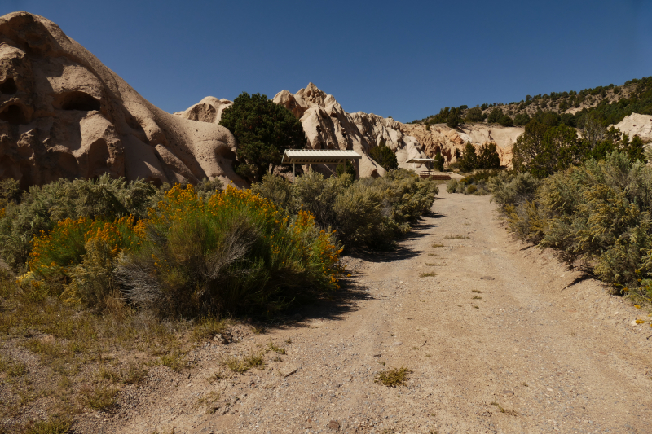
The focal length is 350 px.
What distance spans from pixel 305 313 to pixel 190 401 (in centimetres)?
254

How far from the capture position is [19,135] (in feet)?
44.4

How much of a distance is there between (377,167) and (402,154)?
55.5ft

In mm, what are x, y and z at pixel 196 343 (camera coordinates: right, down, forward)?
(-1479, 1446, 4039)

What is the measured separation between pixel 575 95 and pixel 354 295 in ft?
313

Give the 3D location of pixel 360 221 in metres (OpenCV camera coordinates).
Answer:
(0.93, 0.11, 9.51)

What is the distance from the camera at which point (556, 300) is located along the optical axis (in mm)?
5930

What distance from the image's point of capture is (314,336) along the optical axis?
14.9ft

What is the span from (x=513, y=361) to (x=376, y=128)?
161 feet

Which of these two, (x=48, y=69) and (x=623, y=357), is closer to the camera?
(x=623, y=357)

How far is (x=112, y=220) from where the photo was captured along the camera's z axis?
6.54m

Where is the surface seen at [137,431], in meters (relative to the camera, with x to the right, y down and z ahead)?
(-1.43, 1.64, 2.68)

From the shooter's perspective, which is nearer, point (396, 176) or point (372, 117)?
point (396, 176)

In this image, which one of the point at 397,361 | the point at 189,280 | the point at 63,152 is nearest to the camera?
the point at 397,361

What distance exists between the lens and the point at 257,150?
24312 millimetres

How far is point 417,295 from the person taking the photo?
6.36 meters

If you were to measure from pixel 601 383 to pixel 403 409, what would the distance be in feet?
6.67

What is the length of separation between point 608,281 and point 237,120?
81.1 feet

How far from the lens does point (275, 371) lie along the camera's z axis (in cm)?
363

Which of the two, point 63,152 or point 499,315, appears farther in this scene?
point 63,152

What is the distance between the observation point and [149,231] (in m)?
4.76

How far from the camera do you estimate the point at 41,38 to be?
49.3 ft

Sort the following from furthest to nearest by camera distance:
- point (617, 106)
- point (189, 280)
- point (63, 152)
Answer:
point (617, 106) > point (63, 152) > point (189, 280)
